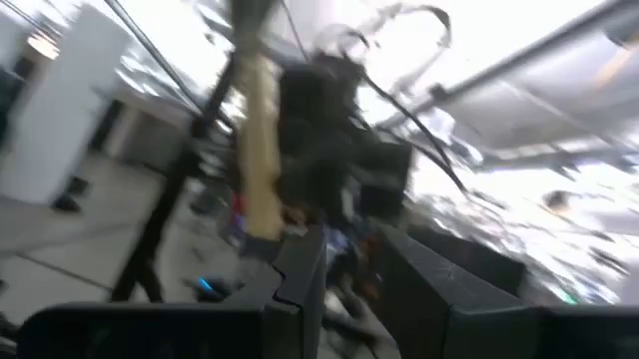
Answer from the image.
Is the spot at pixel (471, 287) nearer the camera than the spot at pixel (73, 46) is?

Yes

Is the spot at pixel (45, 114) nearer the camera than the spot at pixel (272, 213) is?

No

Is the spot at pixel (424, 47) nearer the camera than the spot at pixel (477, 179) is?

Yes

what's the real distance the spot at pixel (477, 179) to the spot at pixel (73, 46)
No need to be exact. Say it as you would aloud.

Five hundred eleven centimetres

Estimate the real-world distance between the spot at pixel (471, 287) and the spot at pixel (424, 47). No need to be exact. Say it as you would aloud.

Three hundred twenty-eight centimetres

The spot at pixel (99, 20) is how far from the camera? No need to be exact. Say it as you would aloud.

Three hundred seventy-four centimetres

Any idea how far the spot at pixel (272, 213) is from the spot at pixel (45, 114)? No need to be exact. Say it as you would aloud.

Four hundred fifty-seven centimetres

